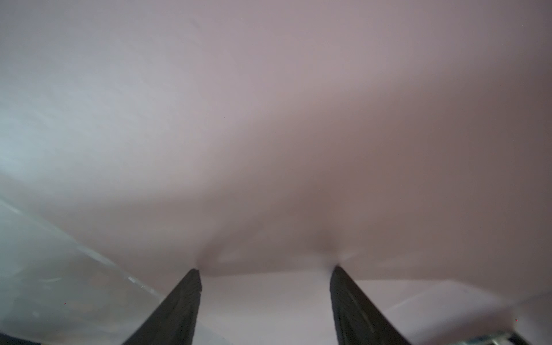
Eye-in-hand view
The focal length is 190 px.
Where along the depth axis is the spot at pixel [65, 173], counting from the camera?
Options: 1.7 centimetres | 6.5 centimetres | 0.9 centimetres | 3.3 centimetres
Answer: 6.5 centimetres
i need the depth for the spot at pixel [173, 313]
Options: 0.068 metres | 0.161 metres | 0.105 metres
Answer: 0.068 metres
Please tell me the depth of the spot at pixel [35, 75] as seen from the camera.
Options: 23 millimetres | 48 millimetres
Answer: 48 millimetres
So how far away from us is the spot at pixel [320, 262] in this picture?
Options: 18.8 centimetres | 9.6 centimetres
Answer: 9.6 centimetres
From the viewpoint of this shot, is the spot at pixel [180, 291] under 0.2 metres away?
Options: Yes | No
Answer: Yes
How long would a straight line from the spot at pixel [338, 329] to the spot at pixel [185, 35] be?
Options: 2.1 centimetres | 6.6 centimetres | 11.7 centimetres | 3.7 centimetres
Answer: 11.7 centimetres
